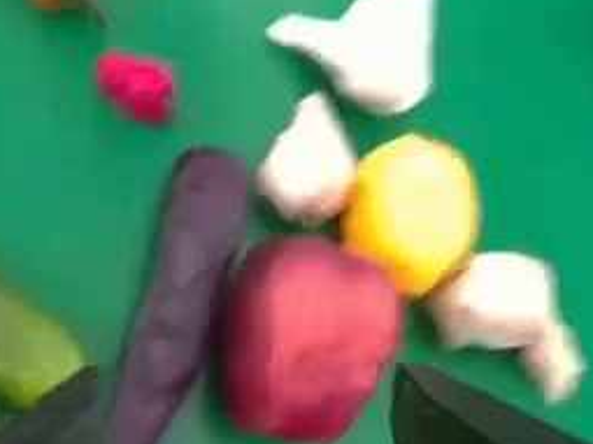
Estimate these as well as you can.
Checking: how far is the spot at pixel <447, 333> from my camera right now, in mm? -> Approximately 327 millimeters.
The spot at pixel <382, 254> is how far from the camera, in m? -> I'd estimate 0.311 meters.
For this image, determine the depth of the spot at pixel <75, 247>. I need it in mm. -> 312 millimeters.
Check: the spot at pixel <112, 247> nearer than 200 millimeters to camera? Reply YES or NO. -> NO.
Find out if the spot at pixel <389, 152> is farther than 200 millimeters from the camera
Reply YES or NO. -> YES.
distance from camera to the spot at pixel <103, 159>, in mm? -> Approximately 332 millimeters.
